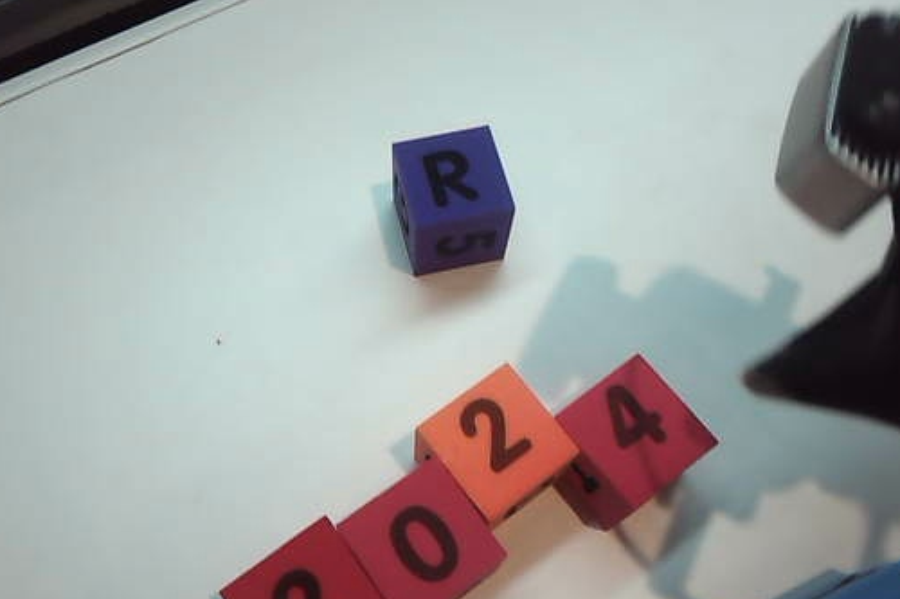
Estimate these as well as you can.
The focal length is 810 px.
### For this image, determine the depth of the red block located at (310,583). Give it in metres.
about 0.323 metres

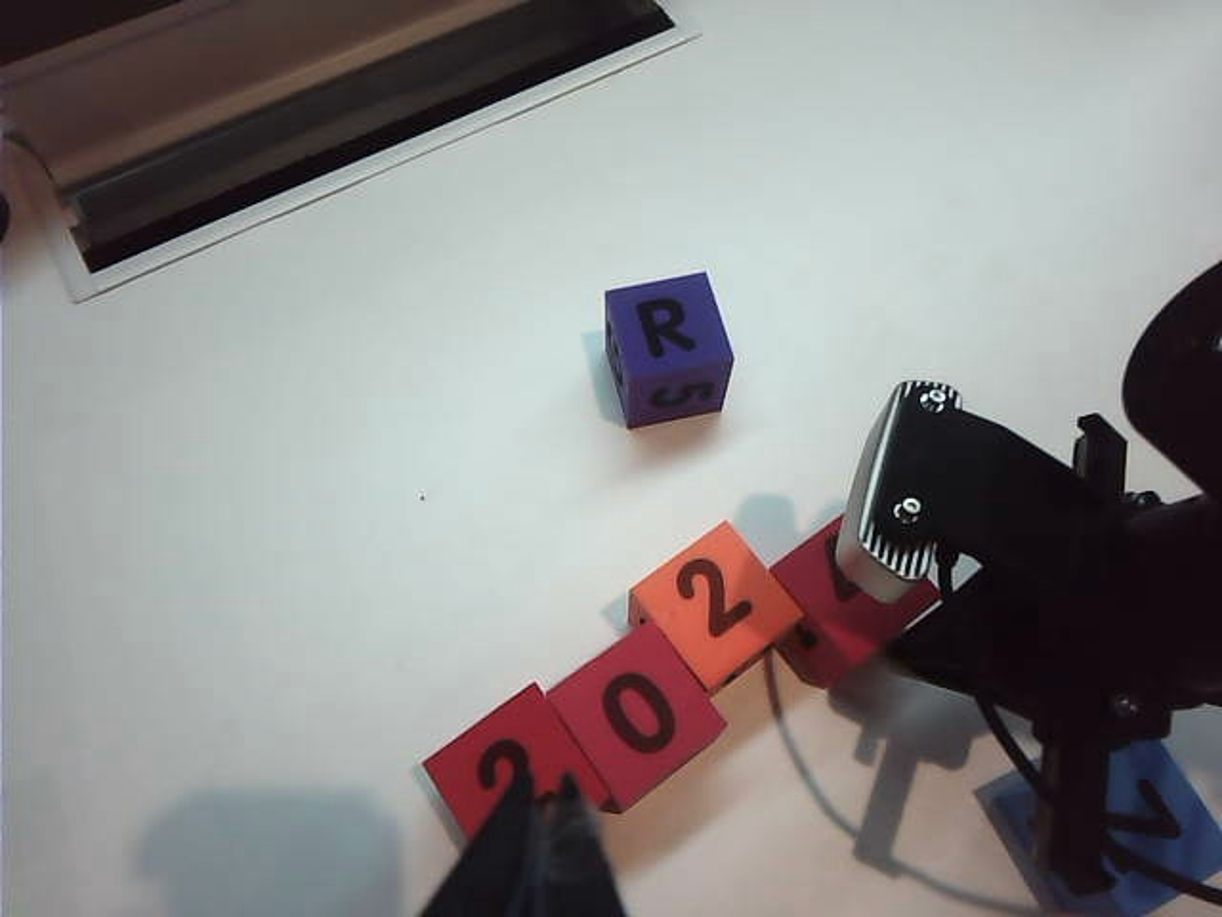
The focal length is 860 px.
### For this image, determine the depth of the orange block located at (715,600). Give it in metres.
about 0.349 metres

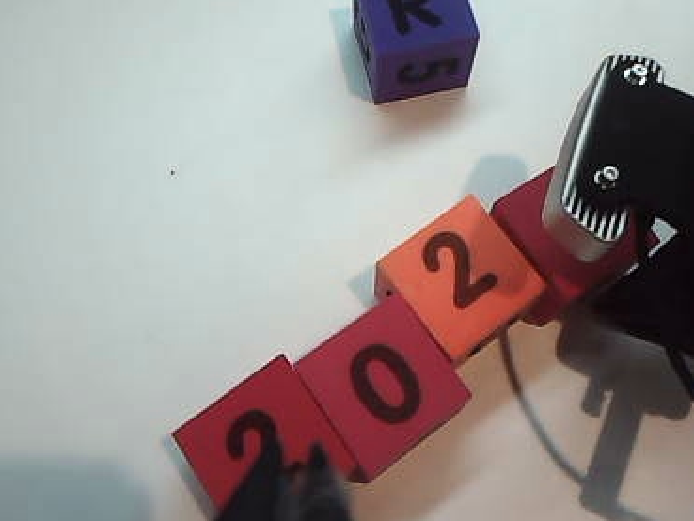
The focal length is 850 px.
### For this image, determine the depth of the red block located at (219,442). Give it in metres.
about 0.322 metres

